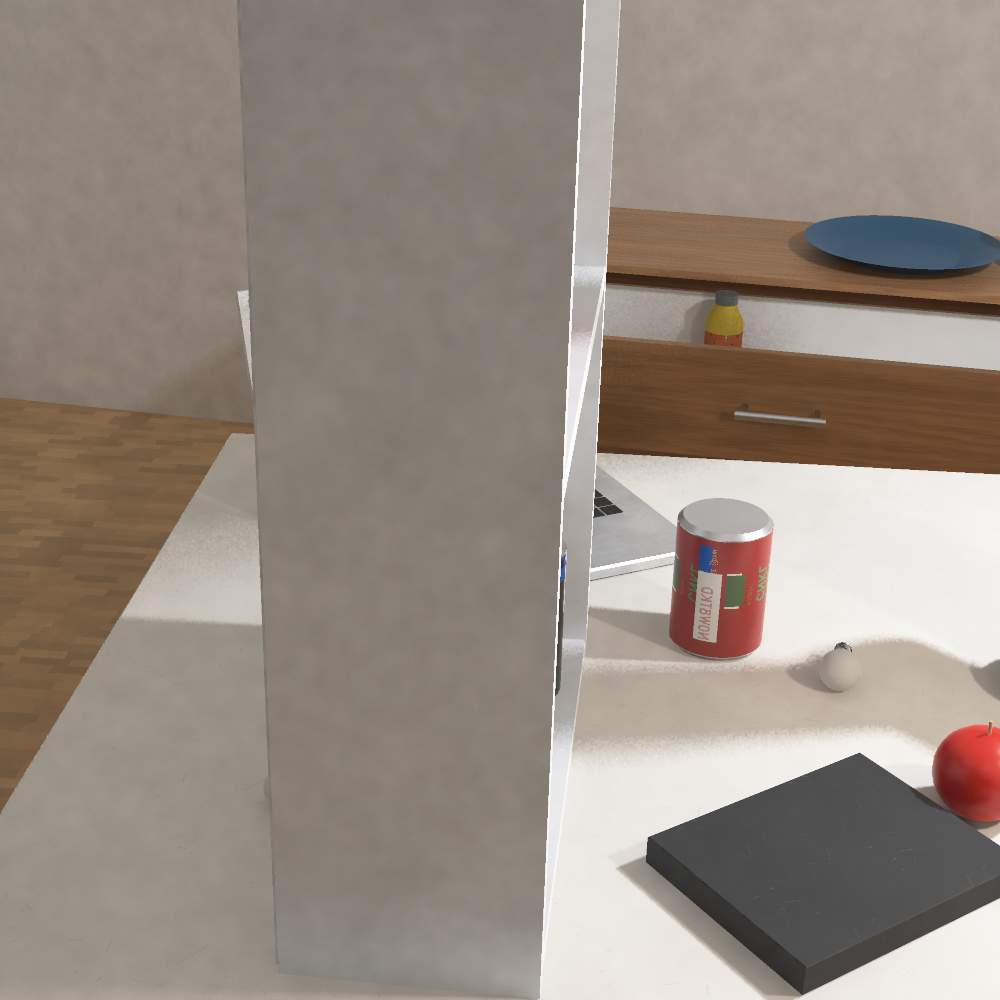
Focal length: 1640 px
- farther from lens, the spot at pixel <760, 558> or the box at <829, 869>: the spot at pixel <760, 558>
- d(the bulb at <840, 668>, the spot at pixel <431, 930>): 0.4 meters
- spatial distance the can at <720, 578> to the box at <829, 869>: 0.3 meters
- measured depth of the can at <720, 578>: 1.3 meters
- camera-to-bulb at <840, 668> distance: 1.2 meters
